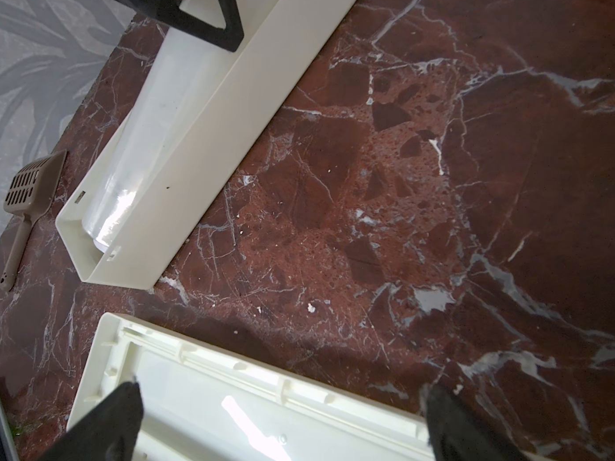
1. Determine how far the end effector tips are from the loose cream lid at (254, 417).
13.4 cm.
2. The translucent plastic wrap roll at (139, 142) — depth?
24.0 cm.
3. Is the translucent plastic wrap roll at (139, 142) to your left, gripper-wise? (Y/N)
Y.
